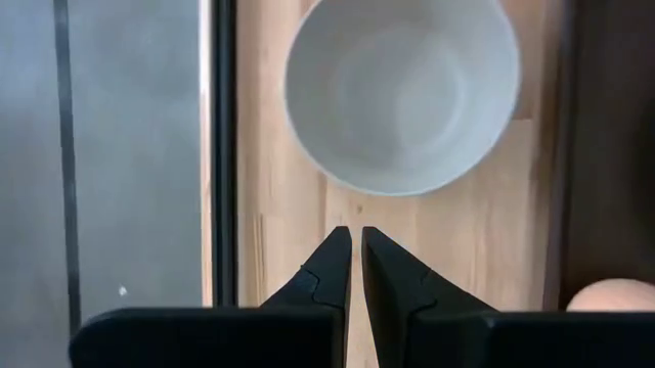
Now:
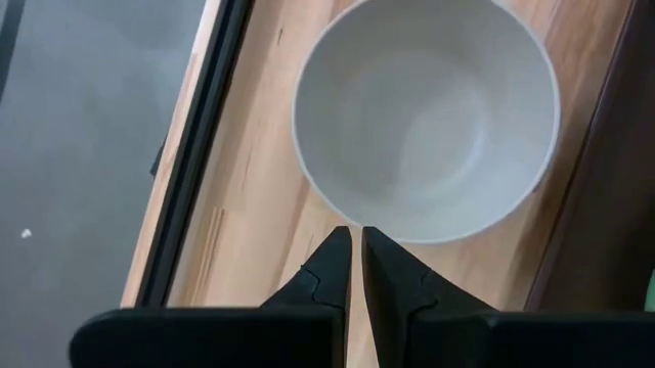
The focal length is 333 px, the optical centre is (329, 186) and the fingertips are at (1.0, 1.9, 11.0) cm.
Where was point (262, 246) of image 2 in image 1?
[301, 237]
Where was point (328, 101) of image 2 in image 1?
[317, 95]
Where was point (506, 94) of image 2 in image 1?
[471, 49]
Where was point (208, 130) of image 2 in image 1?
[229, 152]
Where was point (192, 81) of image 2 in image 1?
[207, 115]
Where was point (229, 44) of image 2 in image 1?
[226, 71]
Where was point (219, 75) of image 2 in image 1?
[225, 102]
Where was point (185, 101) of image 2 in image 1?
[206, 135]
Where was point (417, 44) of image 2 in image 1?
[382, 23]
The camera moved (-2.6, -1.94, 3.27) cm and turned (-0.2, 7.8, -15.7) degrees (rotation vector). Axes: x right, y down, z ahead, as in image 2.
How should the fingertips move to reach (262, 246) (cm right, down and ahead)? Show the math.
Same point in image 1: (301, 237)
Lens distortion: small
Corrected for the turn = (301, 237) rotated by (0.2, -7.8, 15.7) degrees = (242, 221)
Parallax in y = 221 - 246 = -25 px
Pixels from centre = 221 - 186 = 35 px
Depth = (focal length × move down - pixels from centre × move ahead) / parallax = (333 × (-1.94) - 35 × 3.27) / (-25) = (-646.02 - 114.45) / (-25) = -760.47 / (-25) = 30.4 cm
Right of the camera = (x - centre x) × depth / focal length = (262 - 329) × 30.4 / 333 = -6.1 cm
Down from the camera = (y - centre y) × depth / focal length = (246 - 186) × 30.4 / 333 = 5.5 cm
Offset = (right, down, depth) - fingertips = (-6.1, 5.5, 30.4) - (1.0, 1.9, 11.0) = (-7.1, 3.6, 19.4) cm
Between the fingers? no
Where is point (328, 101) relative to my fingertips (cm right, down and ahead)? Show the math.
Same point in image 1: (317, 95)
Lens distortion: small
Corrected for the turn = (317, 95) rotated by (0.2, -7.8, 15.7) degrees = (297, 87)
Parallax in x = 297 - 328 = -31 px
Pixels from centre = 297 - 329 = -32 px
Depth = (focal length × move right - pixels from centre × move ahead) / parallax = (333 × (-2.6) - (-32) × 3.27) / (-31) = (-865.8 - (-104.64)) / (-31) = -761.16 / (-31) = 24.6 cm
Right of the camera = (x - centre x) × depth / focal length = (328 - 329) × 24.6 / 333 = -0.1 cm
Down from the camera = (y - centre y) × depth / focal length = (101 - 186) × 24.6 / 333 = -6.3 cm
Offset = (right, down, depth) - fingertips = (-0.1, -6.3, 24.6) - (1.0, 1.9, 11.0) = (-1.1, -8.2, 13.6) cm
Between the fingers? no
